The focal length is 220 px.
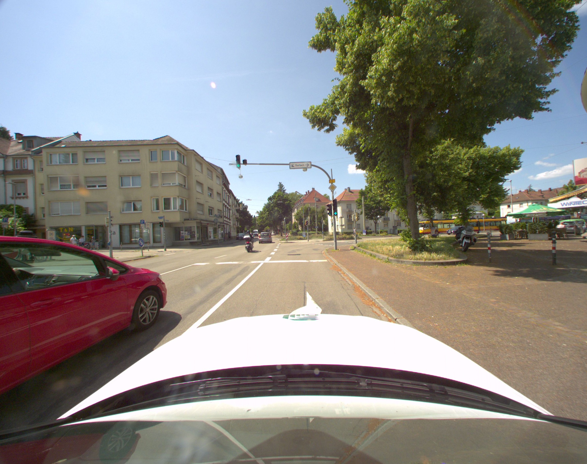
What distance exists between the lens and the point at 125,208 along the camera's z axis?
26394 mm

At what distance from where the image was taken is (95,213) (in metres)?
25.9

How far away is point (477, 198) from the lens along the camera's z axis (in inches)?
967

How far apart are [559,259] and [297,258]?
1000 centimetres

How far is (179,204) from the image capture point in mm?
26566

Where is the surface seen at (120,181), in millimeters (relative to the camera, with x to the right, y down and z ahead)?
(-21165, -5844, 26279)

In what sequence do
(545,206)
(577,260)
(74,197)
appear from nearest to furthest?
(577,260) → (545,206) → (74,197)

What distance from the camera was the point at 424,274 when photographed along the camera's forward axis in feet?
20.6

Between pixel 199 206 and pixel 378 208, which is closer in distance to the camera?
pixel 199 206

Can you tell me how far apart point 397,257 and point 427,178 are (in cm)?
909

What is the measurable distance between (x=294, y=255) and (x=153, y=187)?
22.3 meters

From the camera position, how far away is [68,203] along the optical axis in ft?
84.8

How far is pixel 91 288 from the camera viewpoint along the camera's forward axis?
2.63 meters

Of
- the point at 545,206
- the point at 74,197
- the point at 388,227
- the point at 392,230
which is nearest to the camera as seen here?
the point at 545,206

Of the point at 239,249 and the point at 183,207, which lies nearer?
the point at 239,249

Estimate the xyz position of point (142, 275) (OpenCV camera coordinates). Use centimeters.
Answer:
(-250, 72, 355)

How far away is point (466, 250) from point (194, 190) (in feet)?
95.7

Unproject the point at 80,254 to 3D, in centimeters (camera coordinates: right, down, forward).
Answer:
(-265, 29, 268)

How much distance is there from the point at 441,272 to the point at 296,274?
14.4 ft

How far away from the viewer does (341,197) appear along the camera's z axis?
63523 millimetres

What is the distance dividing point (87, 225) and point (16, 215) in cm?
848

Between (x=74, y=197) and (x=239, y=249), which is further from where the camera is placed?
(x=74, y=197)

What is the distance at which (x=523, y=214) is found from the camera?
62.7 ft
